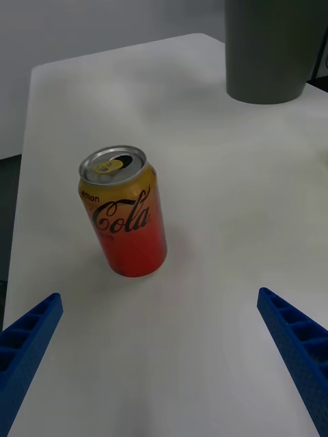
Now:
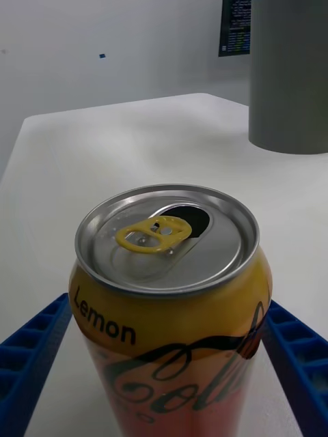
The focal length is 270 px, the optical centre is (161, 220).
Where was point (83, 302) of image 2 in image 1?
[83, 191]
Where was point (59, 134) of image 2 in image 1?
[65, 86]
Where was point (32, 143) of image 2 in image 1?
[43, 95]
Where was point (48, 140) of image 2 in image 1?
[56, 92]
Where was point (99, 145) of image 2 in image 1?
[100, 97]
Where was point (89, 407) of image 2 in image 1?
[93, 256]
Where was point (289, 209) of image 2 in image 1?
[235, 152]
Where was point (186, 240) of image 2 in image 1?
[120, 168]
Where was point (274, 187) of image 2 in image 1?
[231, 134]
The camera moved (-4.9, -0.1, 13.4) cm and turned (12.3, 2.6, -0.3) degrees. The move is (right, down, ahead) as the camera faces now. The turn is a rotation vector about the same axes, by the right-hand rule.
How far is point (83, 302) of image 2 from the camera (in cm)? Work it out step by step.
Match in image 1: (83, 191)
Lens distortion: small
Corrected for the turn = (83, 191) rotated by (-12.3, -2.6, 0.3) degrees = (70, 249)
Disparity in y = 249 - 302 = -53 px
Pixels from centre = 249 - 220 = 29 px
Depth = (focal length · move down - pixels from centre · move ahead) / disparity = (270 · (-0.1) - 29 · 13.4) / (-53) = (-27 - 388.6) / (-53) = -415.6 / (-53) = 7.8 cm
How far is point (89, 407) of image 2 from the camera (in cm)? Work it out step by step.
Match in image 1: (93, 256)
Lens distortion: too large to triangulate
Depth ≈ 14.7 cm
